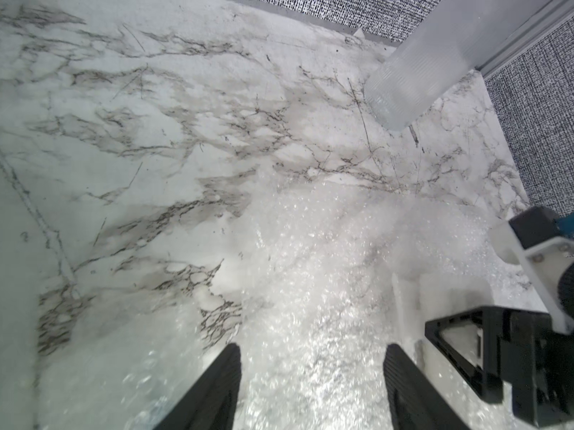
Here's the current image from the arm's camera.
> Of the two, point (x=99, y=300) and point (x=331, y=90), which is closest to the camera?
point (x=99, y=300)
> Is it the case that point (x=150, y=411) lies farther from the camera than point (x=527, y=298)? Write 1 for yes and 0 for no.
0
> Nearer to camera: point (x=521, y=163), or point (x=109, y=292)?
point (x=109, y=292)
